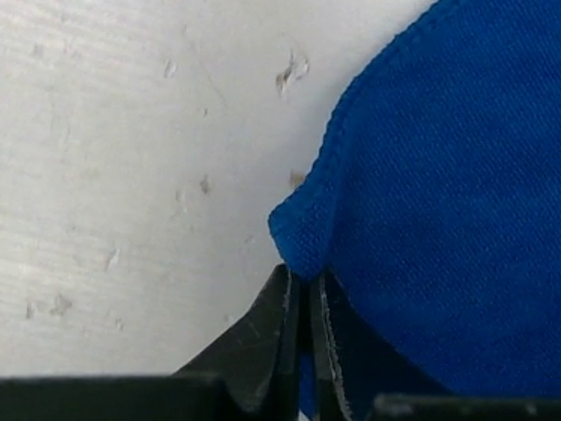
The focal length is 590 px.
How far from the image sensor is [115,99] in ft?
0.475

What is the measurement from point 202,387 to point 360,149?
115 mm

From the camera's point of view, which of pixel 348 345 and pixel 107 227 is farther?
pixel 107 227

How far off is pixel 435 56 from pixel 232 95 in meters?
0.050

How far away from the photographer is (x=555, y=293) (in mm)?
152

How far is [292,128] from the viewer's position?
145 mm

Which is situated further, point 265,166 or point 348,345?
point 265,166

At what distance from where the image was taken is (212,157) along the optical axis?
0.481ft

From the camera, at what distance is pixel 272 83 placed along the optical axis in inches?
5.62

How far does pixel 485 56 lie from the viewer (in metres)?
0.139

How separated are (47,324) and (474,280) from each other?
0.112 m

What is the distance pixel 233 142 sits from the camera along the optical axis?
0.478 feet

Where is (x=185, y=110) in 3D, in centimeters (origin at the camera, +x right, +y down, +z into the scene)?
(-2.3, -2.4, 14.5)

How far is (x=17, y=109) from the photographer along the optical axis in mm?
146

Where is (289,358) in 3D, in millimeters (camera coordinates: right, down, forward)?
(1, 23, 91)

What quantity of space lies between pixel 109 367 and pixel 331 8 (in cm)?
10.8

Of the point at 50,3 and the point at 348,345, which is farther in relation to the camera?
the point at 50,3

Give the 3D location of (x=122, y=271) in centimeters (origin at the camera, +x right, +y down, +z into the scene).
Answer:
(-4.0, 1.5, 15.3)

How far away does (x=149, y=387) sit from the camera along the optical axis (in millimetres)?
35

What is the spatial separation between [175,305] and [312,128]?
2.26 inches

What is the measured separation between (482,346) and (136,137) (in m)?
0.105
